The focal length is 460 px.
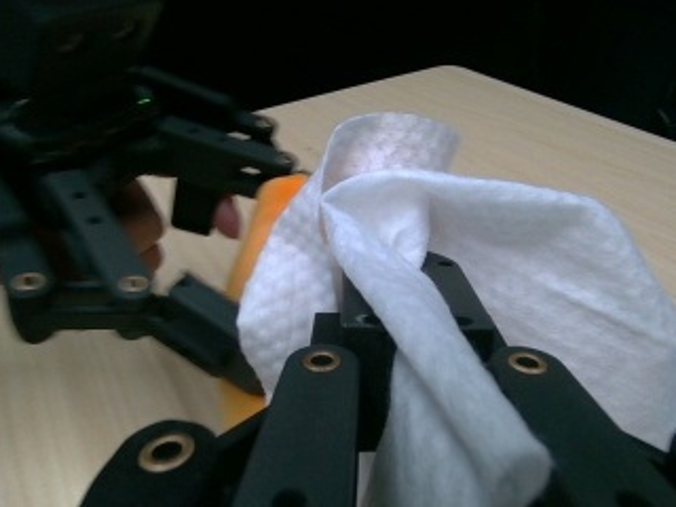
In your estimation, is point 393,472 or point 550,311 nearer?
point 393,472

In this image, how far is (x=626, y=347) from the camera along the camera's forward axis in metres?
0.11

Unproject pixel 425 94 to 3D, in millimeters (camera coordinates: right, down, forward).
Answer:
(111, -201, 574)

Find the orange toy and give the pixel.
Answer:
[267,216]

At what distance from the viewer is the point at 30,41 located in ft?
0.42

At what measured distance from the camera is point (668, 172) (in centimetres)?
40.9

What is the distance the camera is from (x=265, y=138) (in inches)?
7.37

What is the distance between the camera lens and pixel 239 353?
12.9cm

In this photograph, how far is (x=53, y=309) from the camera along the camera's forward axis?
115 millimetres

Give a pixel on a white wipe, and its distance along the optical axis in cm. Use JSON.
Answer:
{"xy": [548, 254], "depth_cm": 10.8}

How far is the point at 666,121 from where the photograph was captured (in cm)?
151.7

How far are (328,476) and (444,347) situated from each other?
0.03 metres

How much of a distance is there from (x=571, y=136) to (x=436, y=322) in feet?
1.57

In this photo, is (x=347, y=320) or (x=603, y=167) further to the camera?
(x=603, y=167)

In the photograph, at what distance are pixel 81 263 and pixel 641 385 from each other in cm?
15.2

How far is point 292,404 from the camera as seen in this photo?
6.2 cm

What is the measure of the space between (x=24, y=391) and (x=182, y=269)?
11.3cm

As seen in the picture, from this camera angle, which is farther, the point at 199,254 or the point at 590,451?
the point at 199,254

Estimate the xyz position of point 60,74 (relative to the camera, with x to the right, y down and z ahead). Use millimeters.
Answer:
(-86, -55, 143)
